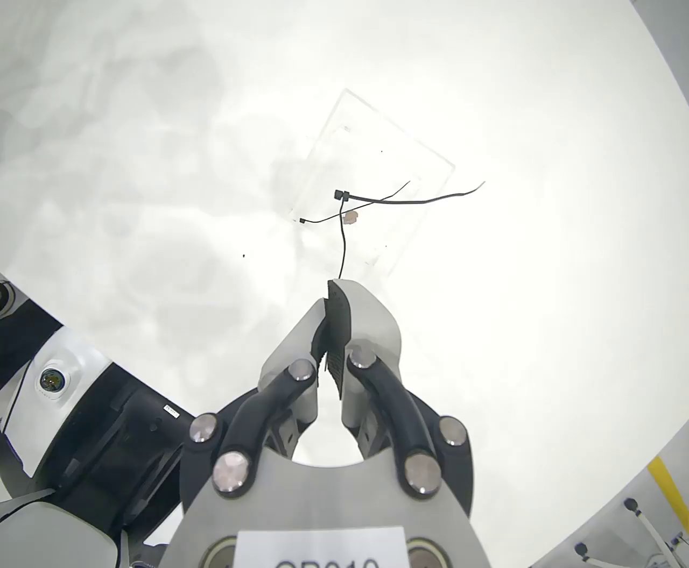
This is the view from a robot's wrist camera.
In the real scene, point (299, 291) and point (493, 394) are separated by 24 centimetres, point to point.
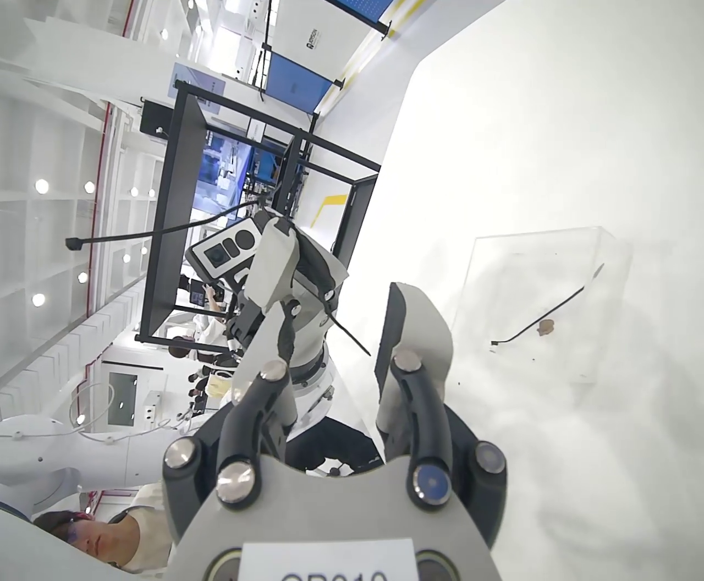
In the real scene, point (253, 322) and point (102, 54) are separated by 347 centimetres, point to point.
